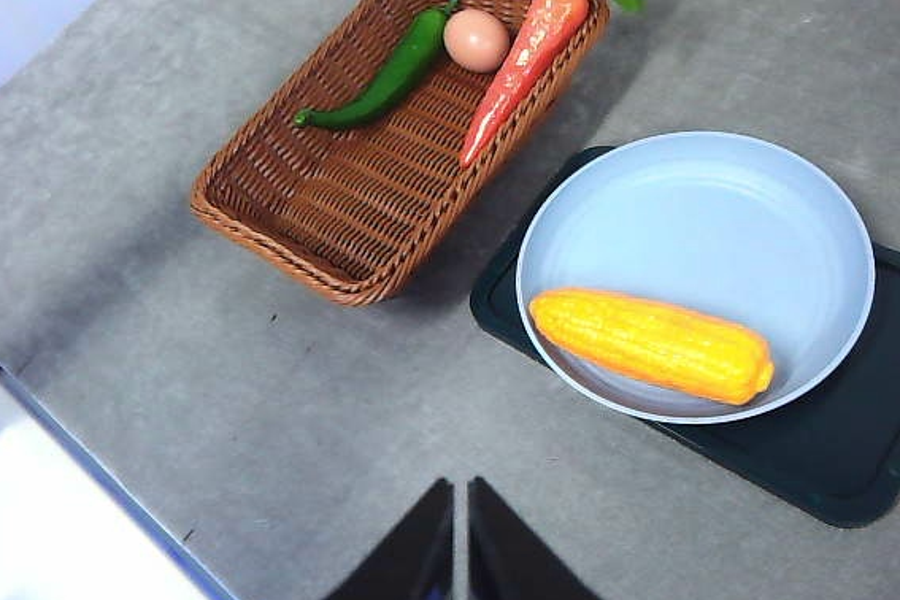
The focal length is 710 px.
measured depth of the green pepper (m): 0.560
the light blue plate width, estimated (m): 0.197
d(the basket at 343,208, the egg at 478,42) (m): 0.161
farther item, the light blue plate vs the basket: basket
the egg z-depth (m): 0.538
